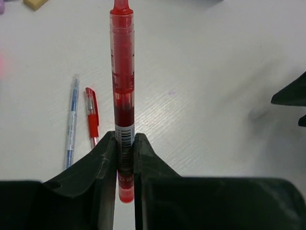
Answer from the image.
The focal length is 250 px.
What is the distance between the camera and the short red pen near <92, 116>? Approximately 311 mm.
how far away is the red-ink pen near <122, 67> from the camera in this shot Approximately 104 mm.
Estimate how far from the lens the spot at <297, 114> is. Approximately 422 mm.
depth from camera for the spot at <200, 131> Approximately 358 mm.
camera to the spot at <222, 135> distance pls Approximately 366 mm.
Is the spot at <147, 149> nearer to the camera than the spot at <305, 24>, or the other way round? The spot at <147, 149>.
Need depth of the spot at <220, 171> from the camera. Approximately 348 mm.
